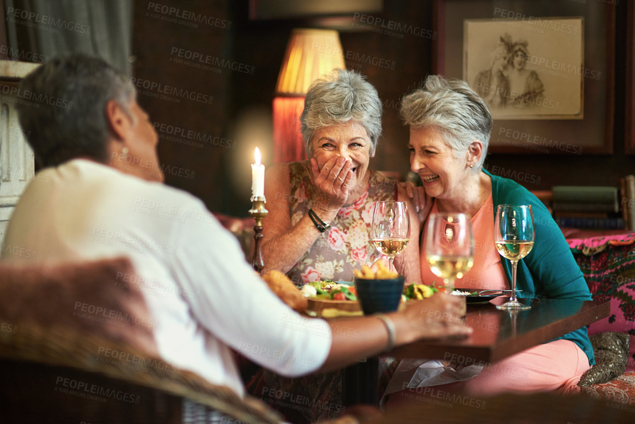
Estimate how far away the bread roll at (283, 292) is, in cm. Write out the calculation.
Edge pixels: (266, 271), (305, 309)
Actual span ≈ 10.9 cm
Span in pixels = √((305 − 266)² + (309 − 271)²) = 54 px
Focal length ≈ 1320 px
Depth = focal length × actual span / span in pixels = 1320 × 10.9 / 54 = 266.4 cm
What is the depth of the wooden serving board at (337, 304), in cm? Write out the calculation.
Edge pixels: (306, 306), (361, 310)
Actual span ≈ 10.8 cm
Span in pixels = √((361 − 306)² + (310 − 306)²) = 55 px
Depth = focal length × actual span / span in pixels = 1320 × 10.8 / 55 = 259.2 cm
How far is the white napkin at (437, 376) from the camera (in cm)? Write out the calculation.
Edge pixels: (384, 391), (484, 364)
Actual span ≈ 23.3 cm
Span in pixels = √((484 − 384)² + (391 − 364)²) = 104 px
Depth = focal length × actual span / span in pixels = 1320 × 23.3 / 104 = 295.7 cm
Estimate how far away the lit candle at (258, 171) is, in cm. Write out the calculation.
Edge pixels: (258, 148), (257, 200)
Actual span ≈ 11.1 cm
Span in pixels = √((258 − 257)² + (200 − 148)²) = 52 px
Depth = focal length × actual span / span in pixels = 1320 × 11.1 / 52 = 281.8 cm
